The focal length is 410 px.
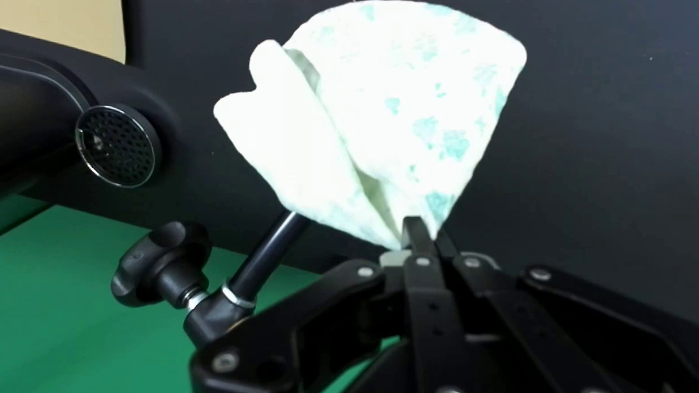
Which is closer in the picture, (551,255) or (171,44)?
(171,44)

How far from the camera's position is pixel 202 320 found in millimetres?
269

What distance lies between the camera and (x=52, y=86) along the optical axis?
0.446m

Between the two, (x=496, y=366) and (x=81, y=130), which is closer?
(x=496, y=366)

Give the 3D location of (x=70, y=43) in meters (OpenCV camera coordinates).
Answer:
(-0.285, -0.156, 0.426)

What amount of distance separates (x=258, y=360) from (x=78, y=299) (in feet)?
1.491

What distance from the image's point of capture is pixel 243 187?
1.572 ft

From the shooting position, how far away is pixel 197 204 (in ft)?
1.646

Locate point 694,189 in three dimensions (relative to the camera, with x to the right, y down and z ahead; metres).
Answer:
(0.329, -0.007, 0.395)

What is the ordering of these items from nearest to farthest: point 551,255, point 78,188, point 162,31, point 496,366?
point 496,366 < point 162,31 < point 551,255 < point 78,188

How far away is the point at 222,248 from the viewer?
52.9 cm

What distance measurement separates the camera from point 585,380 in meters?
0.073

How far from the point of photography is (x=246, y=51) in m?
0.406

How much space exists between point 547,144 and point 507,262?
0.143 metres

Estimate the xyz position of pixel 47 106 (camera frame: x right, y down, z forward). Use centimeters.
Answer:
(-31.2, -9.4, 43.0)

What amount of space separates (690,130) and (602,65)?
104mm

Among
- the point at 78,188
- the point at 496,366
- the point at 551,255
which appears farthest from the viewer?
the point at 78,188

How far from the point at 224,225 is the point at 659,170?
46.5 centimetres

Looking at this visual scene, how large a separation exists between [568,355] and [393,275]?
0.057m

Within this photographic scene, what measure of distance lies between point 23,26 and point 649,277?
2.321 feet

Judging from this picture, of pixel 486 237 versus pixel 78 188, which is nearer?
pixel 486 237

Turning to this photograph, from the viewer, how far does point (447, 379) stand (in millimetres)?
73

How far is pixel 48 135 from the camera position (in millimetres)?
422
